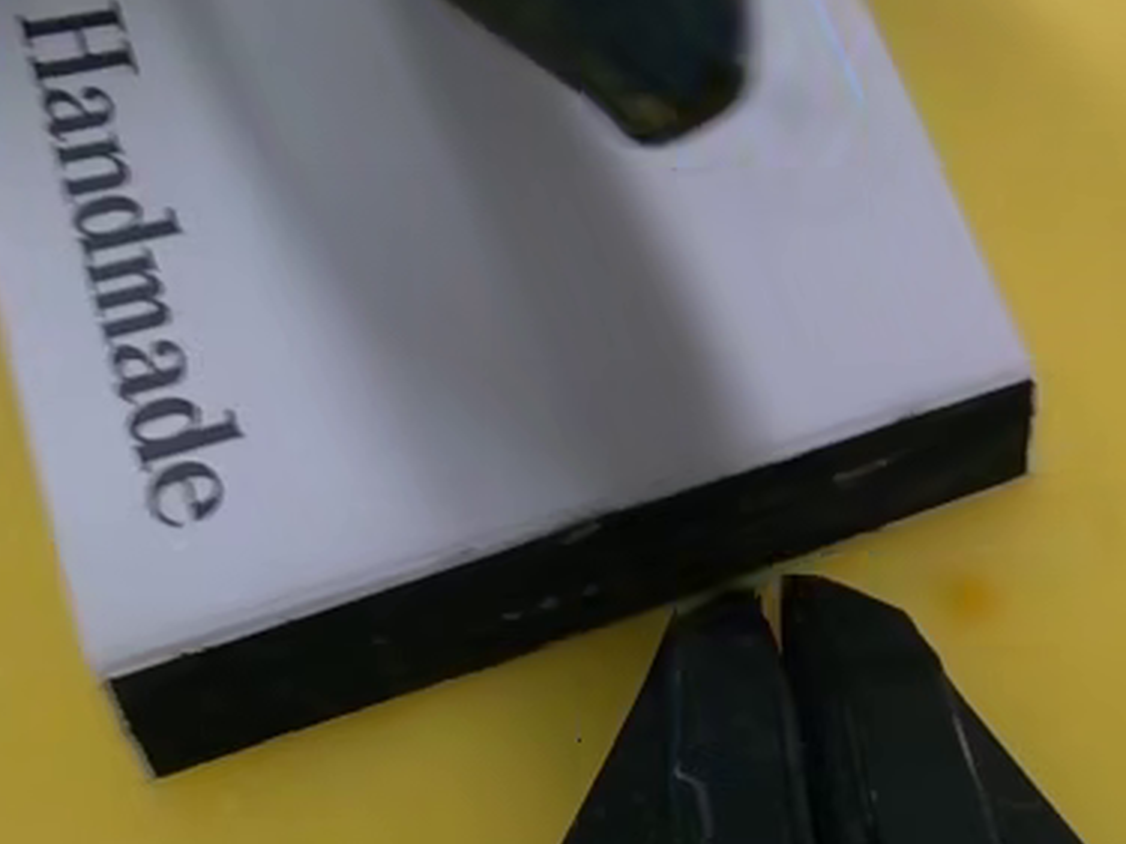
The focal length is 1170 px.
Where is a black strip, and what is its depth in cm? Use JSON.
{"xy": [268, 683], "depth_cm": 9.0}
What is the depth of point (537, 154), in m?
0.105
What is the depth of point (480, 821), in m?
0.091
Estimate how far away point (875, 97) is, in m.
0.114
